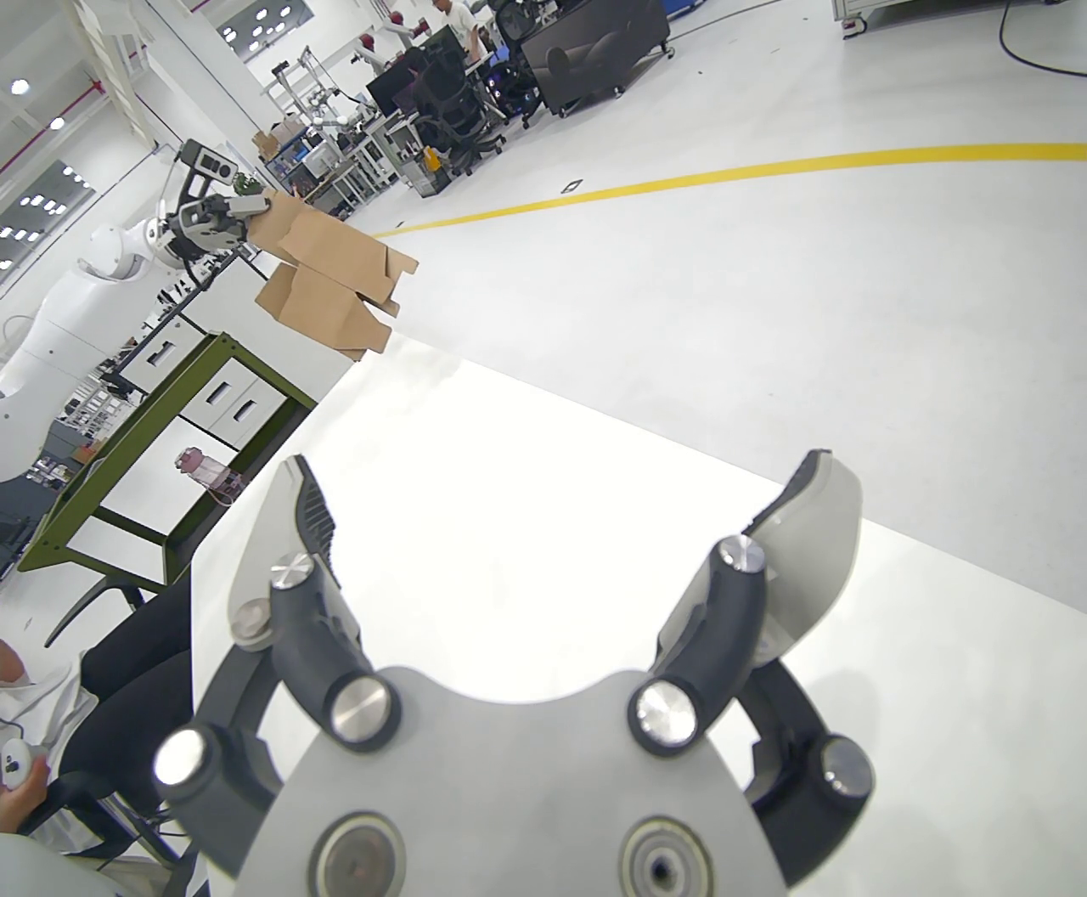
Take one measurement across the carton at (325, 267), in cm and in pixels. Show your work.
Real span ≈ 15.4 cm
Edge pixels: (294, 329), (348, 225)
Span in the image = √((348 - 294)² + (329 - 225)²) = 117 px
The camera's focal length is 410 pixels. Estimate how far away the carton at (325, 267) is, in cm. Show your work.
Distance = focal length · real span / span in the image = 410 · 15.4 / 117 = 54.0 cm
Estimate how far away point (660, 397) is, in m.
1.19
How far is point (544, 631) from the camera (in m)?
0.30
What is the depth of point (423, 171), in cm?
335.5
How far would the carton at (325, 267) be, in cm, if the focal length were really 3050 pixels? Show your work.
Distance = focal length · real span / span in the image = 3050 · 15.4 / 117 = 401.5 cm
